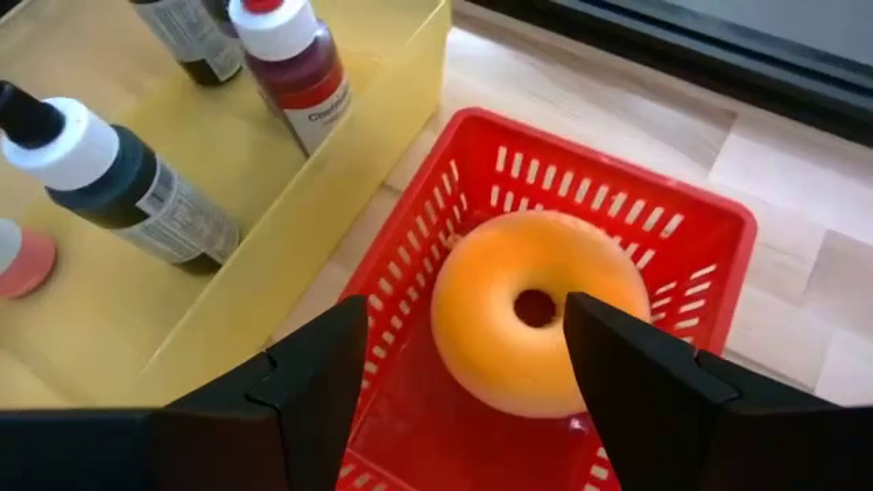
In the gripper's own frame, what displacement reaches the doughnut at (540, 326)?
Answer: The gripper should go 1.2 in right, 1.5 in down and 2.3 in forward.
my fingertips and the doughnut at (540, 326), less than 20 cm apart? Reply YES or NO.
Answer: YES
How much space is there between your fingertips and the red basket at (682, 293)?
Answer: My estimate: 3.9 in.
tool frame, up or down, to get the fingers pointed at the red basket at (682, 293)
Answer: It's down in the gripper's frame.
